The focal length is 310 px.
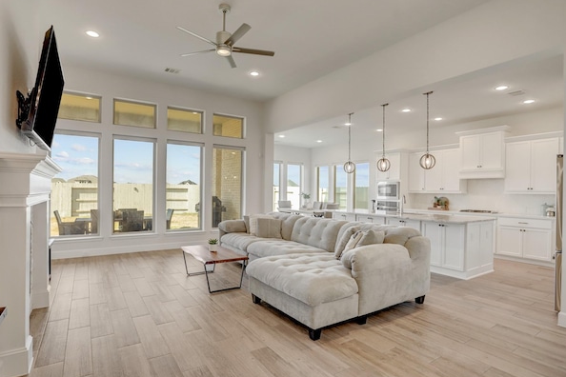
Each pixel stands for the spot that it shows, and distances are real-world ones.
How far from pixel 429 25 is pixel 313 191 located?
869cm

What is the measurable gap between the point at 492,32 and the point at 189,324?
4330mm

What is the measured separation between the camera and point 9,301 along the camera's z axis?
2058 mm

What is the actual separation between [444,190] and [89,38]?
7.86 m

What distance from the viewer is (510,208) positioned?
675cm

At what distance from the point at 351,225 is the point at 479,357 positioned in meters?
2.10

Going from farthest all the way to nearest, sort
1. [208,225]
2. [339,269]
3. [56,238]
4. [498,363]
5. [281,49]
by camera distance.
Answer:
[208,225], [56,238], [281,49], [339,269], [498,363]

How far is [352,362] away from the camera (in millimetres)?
2248

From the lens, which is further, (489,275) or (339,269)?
(489,275)

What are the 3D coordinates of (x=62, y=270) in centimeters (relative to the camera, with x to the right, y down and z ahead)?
(-335, 126, 476)

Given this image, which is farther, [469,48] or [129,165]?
[129,165]

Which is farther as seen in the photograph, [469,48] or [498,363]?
[469,48]

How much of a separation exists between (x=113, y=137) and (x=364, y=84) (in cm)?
474

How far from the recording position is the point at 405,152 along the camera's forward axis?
847 cm

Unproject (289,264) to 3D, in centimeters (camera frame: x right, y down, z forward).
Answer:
(7, 79, 322)

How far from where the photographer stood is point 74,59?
5.23 meters

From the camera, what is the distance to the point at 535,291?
4.01 m

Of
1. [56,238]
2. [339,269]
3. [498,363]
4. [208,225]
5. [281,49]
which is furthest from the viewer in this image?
[208,225]

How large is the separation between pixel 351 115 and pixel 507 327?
524 cm

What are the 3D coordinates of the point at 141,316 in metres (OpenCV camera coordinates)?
(-1.40, 1.28, 3.08)

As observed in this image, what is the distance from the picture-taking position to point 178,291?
150 inches

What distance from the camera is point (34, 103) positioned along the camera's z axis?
223 cm

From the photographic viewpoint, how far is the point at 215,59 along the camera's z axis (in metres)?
5.06
